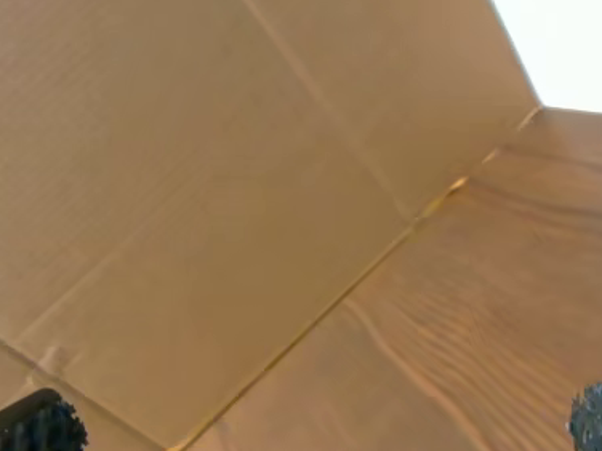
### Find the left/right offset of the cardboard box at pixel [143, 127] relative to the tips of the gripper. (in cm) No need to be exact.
Left by 16cm.

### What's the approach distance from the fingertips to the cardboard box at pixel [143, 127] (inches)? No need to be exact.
Approx. 15in.

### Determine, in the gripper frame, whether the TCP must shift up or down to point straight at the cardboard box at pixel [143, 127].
Down.

